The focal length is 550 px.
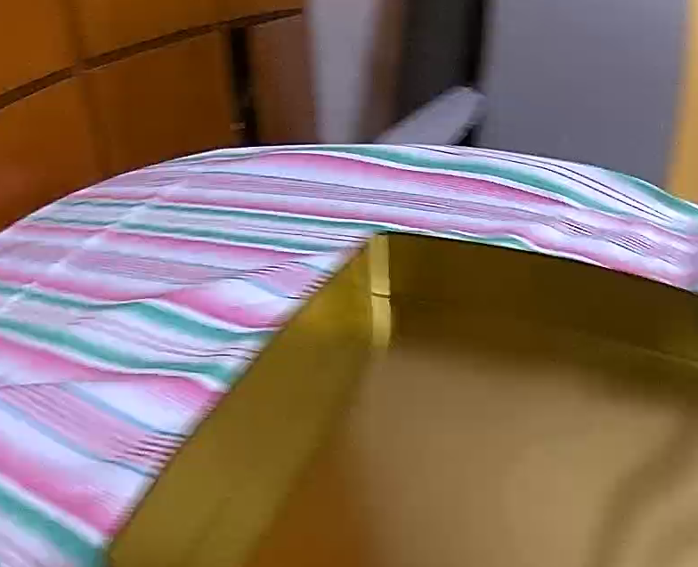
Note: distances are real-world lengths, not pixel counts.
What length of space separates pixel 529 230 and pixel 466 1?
80.9 centimetres

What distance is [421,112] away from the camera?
2.911ft

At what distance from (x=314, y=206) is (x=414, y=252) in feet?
0.618

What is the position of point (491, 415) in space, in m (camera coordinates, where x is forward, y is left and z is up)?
(0.279, -0.076, -0.068)

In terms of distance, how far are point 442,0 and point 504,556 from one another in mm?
1121

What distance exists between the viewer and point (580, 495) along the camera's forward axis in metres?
0.228

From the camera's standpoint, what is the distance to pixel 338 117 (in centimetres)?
148.3

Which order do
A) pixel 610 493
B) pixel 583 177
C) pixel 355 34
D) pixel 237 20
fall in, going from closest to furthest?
1. pixel 610 493
2. pixel 583 177
3. pixel 237 20
4. pixel 355 34

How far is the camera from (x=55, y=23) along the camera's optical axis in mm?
670

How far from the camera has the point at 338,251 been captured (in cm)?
43.3

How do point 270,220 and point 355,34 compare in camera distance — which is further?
point 355,34

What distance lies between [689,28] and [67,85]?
3.388 feet

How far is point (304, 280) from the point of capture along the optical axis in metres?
0.400

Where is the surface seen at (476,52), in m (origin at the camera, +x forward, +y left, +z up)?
(1.073, -0.259, 0.506)

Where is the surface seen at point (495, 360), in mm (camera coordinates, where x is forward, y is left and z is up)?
(317, -87, -44)

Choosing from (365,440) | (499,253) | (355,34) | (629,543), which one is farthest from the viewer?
(355,34)

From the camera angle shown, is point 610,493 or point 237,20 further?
point 237,20

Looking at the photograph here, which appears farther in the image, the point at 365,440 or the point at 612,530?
the point at 365,440

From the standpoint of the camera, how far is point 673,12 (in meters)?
0.794

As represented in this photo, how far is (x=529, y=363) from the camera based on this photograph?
0.313 metres

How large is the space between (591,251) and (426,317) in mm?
174

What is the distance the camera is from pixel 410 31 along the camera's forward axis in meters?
1.119

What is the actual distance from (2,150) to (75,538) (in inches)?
24.87
